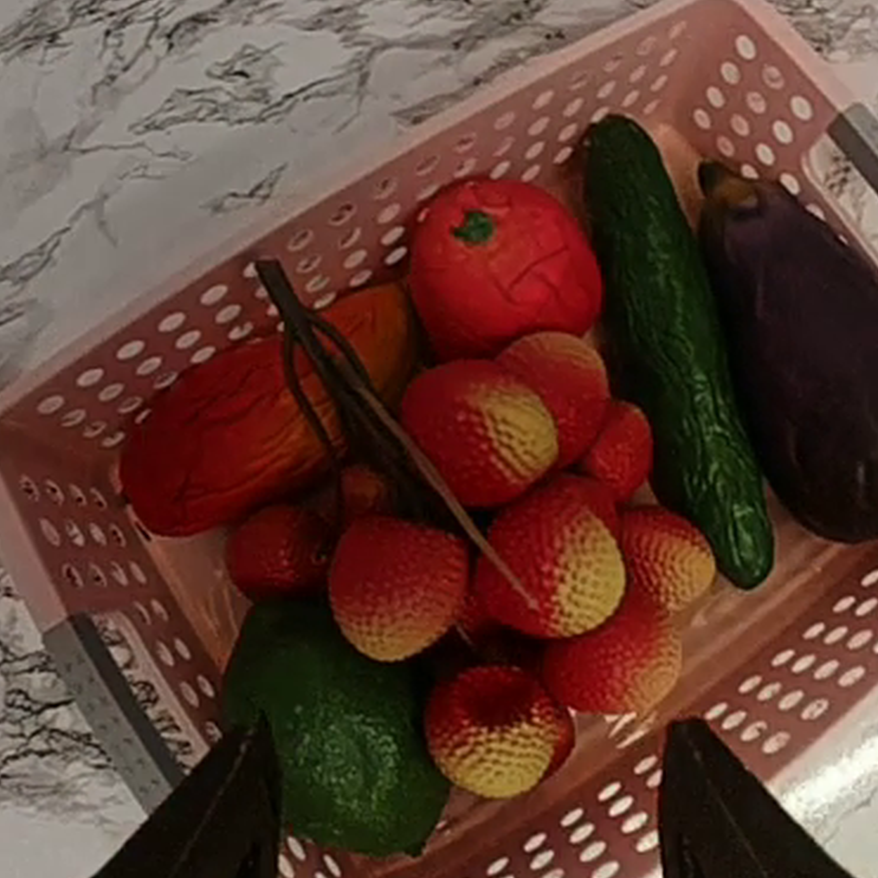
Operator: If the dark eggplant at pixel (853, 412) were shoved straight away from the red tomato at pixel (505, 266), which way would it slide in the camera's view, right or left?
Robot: right
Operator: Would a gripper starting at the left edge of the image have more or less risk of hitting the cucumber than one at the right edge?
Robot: less
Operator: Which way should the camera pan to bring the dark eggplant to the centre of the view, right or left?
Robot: right
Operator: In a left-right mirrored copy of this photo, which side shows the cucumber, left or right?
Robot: left
